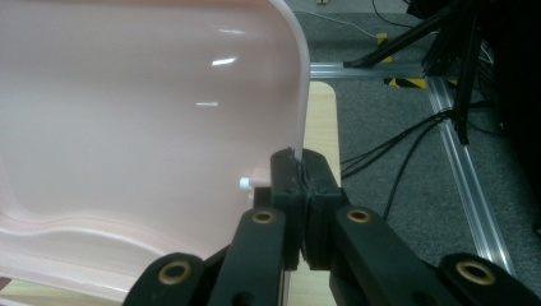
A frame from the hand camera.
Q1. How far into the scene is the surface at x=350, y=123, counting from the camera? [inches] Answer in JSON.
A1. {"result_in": 41.3}

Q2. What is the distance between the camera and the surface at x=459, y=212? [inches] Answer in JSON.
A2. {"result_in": 34.5}

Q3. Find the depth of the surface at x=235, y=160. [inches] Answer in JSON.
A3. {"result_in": 6.6}

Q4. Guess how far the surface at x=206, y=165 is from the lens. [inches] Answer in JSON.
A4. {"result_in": 6.8}

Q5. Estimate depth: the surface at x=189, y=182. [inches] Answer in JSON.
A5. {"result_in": 6.9}

